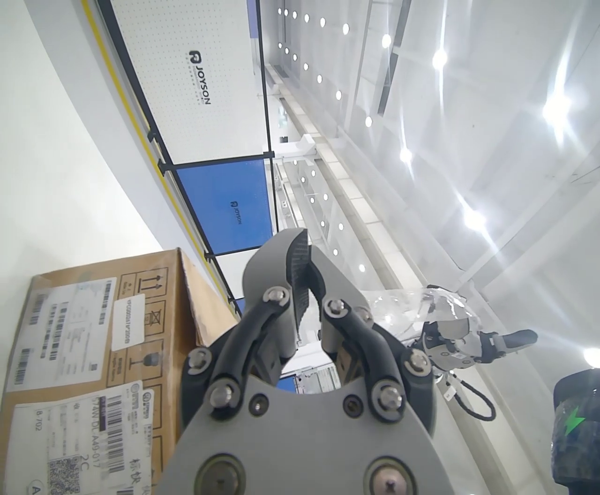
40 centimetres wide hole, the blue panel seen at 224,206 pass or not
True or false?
false
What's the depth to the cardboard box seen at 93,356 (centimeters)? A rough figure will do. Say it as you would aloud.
eighteen centimetres
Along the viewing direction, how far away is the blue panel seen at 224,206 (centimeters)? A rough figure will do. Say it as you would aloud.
two hundred seventy-six centimetres
